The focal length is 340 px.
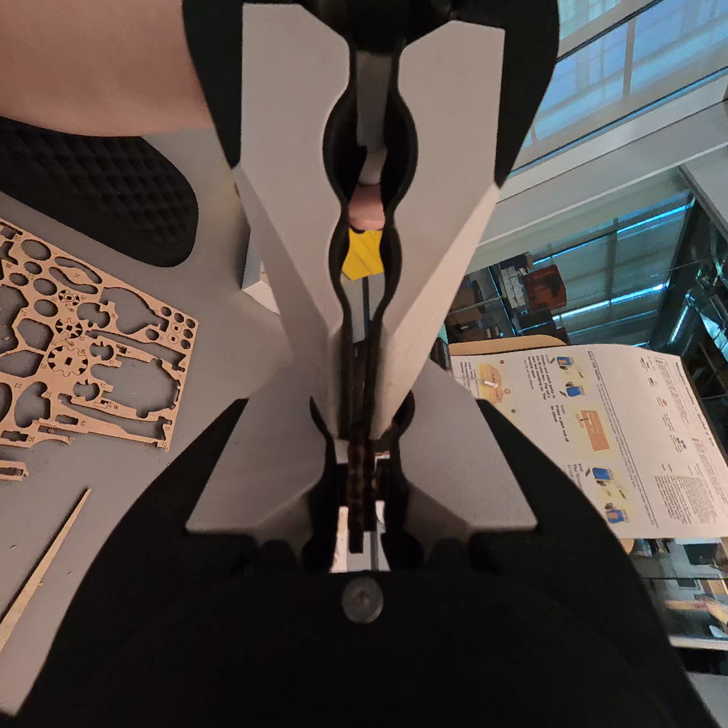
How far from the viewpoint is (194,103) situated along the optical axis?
0.659 feet

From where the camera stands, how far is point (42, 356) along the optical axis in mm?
239

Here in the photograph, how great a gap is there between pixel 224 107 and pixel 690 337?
20.576 ft

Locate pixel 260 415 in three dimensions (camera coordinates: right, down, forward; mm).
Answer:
(-27, 14, 90)

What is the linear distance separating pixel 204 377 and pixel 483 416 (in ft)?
1.051

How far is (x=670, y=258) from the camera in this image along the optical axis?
4.192m

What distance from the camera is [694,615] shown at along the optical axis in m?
3.573

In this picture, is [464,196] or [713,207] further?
[713,207]

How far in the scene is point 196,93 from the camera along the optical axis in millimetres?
195

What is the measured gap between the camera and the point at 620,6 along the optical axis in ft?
7.144

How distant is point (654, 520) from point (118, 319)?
0.642 metres

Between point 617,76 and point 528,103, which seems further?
point 617,76

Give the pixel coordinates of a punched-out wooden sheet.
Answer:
(71, 350)

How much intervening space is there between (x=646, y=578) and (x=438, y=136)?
236.56 inches

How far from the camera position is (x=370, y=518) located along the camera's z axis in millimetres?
76

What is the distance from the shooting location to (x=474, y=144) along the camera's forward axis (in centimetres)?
7.7

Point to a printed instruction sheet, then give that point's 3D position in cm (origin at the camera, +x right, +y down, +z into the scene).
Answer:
(600, 439), at (34.1, 10.8, 48.9)

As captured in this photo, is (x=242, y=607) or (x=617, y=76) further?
(x=617, y=76)

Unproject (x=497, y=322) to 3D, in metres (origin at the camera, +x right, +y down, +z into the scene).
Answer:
(1.594, -0.503, 4.055)
